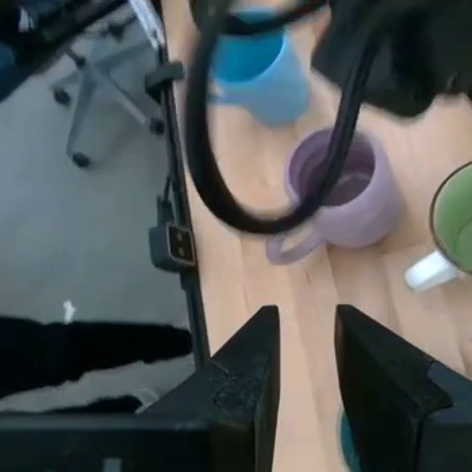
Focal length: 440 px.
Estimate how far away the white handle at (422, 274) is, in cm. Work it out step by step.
True size ~ 3.8 cm
Endpoints: (406, 283), (450, 261)
Size in the image = sqrt((450 - 406)**2 + (283 - 261)**2) = 49 px
Depth = focal length * true size / size in the image = 440 * 3.8 / 49 = 34.1 cm
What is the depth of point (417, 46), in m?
0.16
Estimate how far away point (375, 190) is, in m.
0.34
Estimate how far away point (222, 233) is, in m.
0.50
